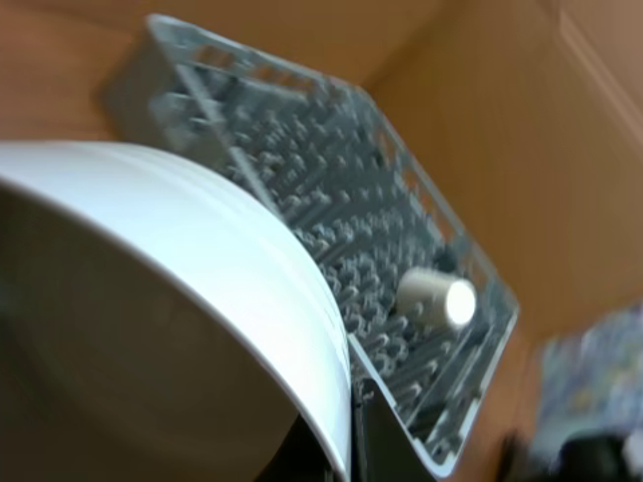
Input: Compute the depth of pixel (541, 204) in camera coordinates. [millimetres] Leave out the unit.
Output: 959
Input: Is pixel (393, 434) located more distant from the camera compared to pixel (47, 87)?
Output: nope
Input: Give me the range from the camera to pixel (579, 238). [millimetres] Leave out the unit.
Output: 929
Input: What's the depth of pixel (176, 30) in this frame, in millimetres? Leave out the unit.
Output: 446
Input: Out of pixel (595, 438) and pixel (103, 189), which one is the farther away?
Output: pixel (595, 438)
Input: Judging from the image, how far is pixel (595, 438) from pixel (579, 238), in millimetres? Leave out the unit.
Output: 598
